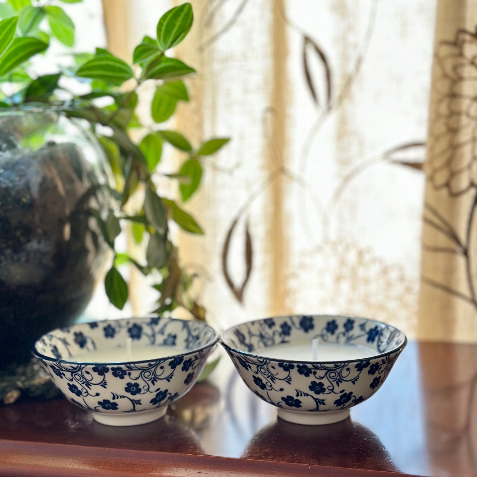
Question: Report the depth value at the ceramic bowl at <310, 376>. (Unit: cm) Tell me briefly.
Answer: 49.6 centimetres or so.

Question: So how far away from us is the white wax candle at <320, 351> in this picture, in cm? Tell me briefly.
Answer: Roughly 56.8 centimetres from the viewpoint.

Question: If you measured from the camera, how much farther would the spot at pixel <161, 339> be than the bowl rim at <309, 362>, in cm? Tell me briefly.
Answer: Around 10.4 centimetres deeper.

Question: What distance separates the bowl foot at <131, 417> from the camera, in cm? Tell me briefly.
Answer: Looks like 53.5 centimetres.

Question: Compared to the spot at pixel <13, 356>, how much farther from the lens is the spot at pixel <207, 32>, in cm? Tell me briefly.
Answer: Estimated 22.9 centimetres.

